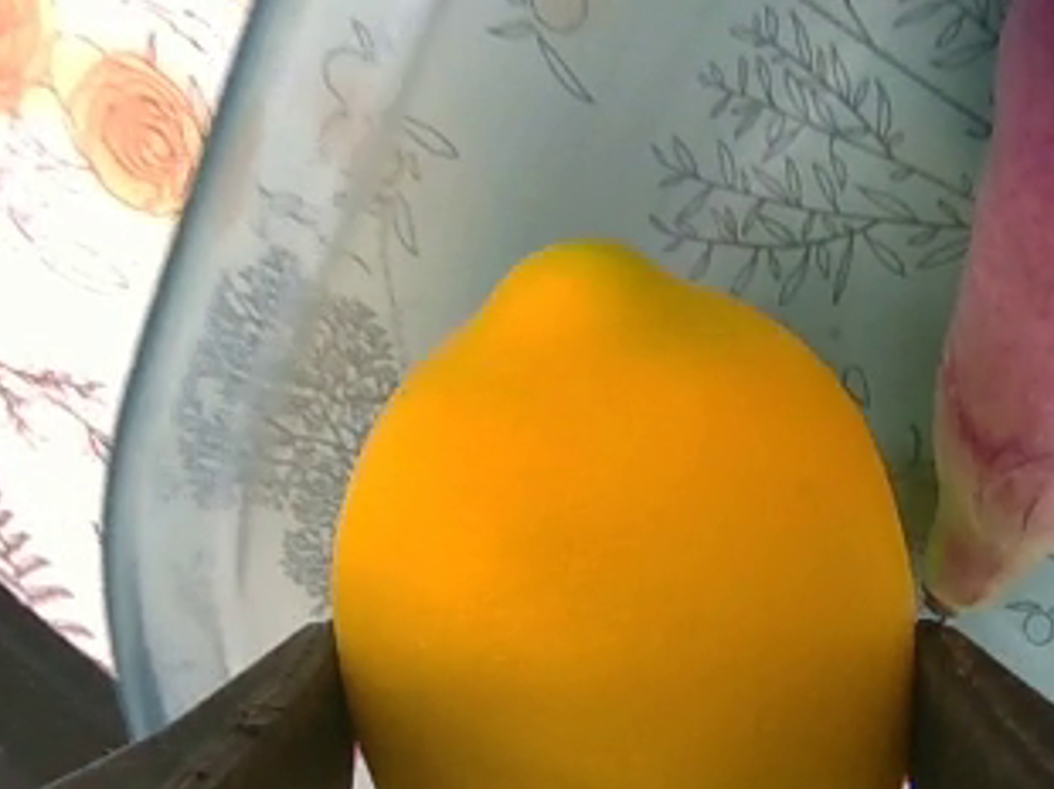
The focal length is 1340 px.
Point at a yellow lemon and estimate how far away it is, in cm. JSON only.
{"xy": [627, 569], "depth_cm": 11.8}
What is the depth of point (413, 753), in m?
0.126
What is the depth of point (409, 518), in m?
0.123
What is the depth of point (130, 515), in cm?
14.8
